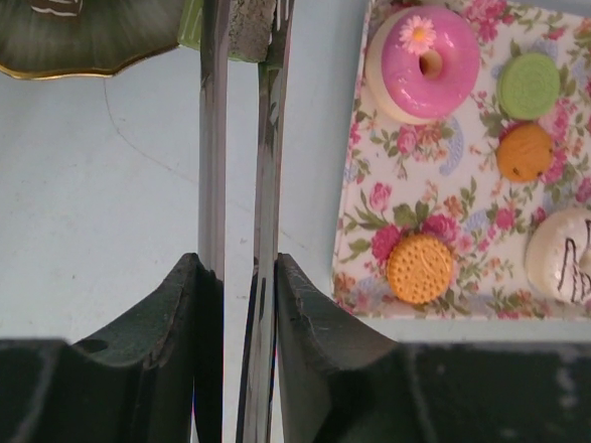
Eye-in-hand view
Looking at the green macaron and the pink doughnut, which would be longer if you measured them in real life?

the pink doughnut

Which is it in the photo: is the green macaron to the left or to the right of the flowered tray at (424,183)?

right

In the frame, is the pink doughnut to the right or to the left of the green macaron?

left

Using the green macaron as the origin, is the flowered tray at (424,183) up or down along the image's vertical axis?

down

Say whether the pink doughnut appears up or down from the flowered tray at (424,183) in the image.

up

